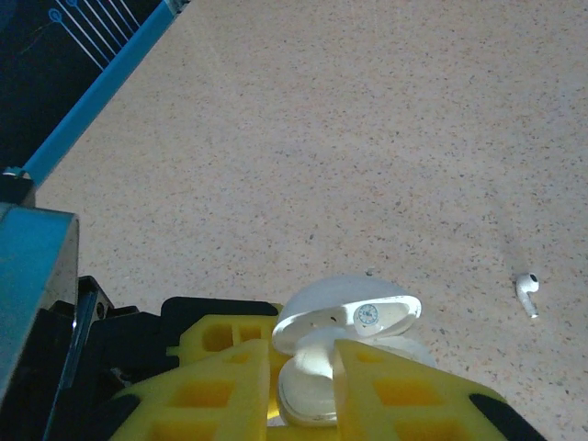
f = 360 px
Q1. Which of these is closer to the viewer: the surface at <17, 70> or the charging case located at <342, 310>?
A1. The charging case located at <342, 310>

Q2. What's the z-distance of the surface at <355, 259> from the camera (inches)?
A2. ~12.5 in

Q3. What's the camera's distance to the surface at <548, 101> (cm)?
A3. ~34.0 cm

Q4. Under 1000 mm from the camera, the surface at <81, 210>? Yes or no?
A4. Yes

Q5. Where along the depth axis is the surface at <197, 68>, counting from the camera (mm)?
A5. ~520 mm

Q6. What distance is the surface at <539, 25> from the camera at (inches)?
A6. ~15.3 in

